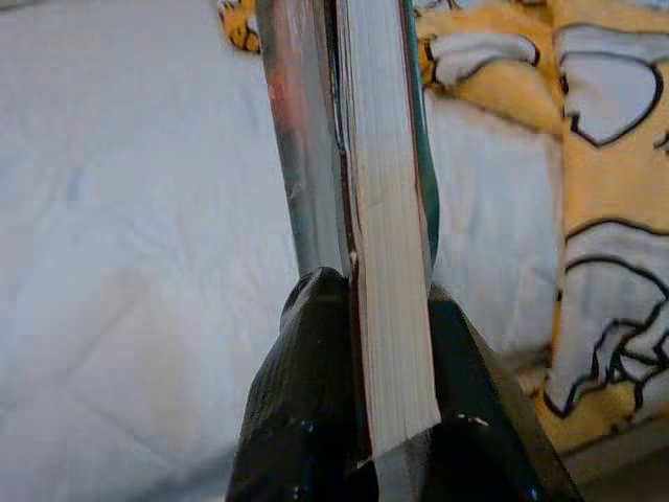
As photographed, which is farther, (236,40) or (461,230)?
(236,40)

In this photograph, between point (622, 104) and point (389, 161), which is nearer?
point (389, 161)

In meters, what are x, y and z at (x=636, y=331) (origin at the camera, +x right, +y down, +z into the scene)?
(0.215, 0.060, 0.299)

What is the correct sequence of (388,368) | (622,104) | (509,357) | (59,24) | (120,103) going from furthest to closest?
(59,24)
(120,103)
(622,104)
(509,357)
(388,368)

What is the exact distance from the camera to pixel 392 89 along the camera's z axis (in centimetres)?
7.0

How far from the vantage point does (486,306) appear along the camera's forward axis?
30.7 centimetres

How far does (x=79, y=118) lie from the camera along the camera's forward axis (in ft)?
1.732

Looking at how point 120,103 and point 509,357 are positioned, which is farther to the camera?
point 120,103

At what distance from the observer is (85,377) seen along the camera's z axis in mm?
275

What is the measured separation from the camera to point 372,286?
6.5cm

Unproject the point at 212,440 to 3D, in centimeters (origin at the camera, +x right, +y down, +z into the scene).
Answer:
(-7.6, 12.2, 26.5)

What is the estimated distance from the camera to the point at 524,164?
1.226 feet

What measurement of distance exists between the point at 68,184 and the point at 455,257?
0.379 m

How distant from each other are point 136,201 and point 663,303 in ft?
1.438

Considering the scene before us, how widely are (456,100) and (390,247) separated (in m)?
0.421

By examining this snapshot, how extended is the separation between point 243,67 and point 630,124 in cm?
48.3

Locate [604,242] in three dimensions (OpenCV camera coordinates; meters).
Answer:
(0.202, -0.003, 0.315)

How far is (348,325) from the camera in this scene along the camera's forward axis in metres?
0.067

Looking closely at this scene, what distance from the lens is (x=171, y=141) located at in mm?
471

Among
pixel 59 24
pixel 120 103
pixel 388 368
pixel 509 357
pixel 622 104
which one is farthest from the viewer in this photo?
pixel 59 24

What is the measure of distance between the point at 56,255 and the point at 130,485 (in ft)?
0.636

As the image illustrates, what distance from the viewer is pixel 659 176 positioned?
327mm

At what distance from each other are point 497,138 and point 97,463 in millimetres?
409
